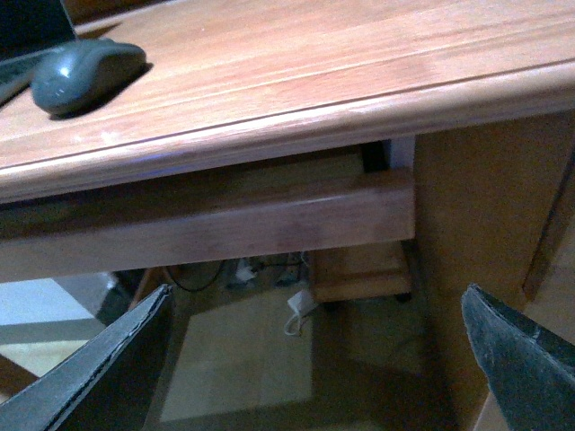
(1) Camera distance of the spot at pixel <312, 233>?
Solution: Approximately 23.3 cm.
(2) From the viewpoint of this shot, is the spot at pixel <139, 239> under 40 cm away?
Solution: Yes.
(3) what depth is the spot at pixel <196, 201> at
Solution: Approximately 23.4 cm.
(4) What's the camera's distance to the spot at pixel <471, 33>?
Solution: Approximately 20.6 cm.
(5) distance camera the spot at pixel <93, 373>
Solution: Approximately 6.6 cm.
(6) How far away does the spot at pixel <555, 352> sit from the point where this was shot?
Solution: Approximately 7.2 cm.
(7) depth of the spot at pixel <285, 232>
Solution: Approximately 23.3 cm.
